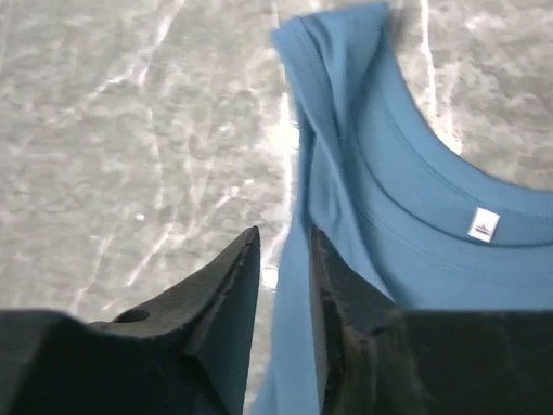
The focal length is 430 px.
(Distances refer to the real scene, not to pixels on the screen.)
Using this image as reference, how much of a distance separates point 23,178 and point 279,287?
1.078ft

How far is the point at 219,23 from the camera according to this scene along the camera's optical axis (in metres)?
0.309

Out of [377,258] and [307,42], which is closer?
[307,42]

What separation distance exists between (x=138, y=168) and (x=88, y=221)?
0.088 meters

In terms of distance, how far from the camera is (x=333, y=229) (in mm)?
278

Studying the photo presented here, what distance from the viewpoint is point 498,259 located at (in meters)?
0.228

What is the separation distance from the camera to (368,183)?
0.859 ft

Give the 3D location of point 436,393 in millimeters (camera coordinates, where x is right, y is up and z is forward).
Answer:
(11, -13, 30)

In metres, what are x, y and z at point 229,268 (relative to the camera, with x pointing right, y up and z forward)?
(-0.011, -0.015, 0.106)

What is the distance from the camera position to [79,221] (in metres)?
0.420

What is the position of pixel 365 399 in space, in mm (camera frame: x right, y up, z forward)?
(11, -22, 50)

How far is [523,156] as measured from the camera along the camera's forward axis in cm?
21.7

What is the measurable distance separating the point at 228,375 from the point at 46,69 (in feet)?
1.414

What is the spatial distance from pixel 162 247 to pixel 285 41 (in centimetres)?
21.0

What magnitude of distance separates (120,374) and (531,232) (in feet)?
0.747

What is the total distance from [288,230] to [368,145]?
3.21 inches

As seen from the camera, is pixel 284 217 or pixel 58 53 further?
pixel 58 53

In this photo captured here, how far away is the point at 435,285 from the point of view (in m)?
0.248

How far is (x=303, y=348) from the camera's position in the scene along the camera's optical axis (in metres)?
0.299

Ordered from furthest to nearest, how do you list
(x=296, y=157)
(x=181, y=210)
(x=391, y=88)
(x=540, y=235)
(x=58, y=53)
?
(x=58, y=53)
(x=181, y=210)
(x=296, y=157)
(x=391, y=88)
(x=540, y=235)

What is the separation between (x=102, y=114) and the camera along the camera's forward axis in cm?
38.7

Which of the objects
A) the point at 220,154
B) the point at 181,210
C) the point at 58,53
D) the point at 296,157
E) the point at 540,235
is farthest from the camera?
the point at 58,53

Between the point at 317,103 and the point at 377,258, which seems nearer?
the point at 317,103
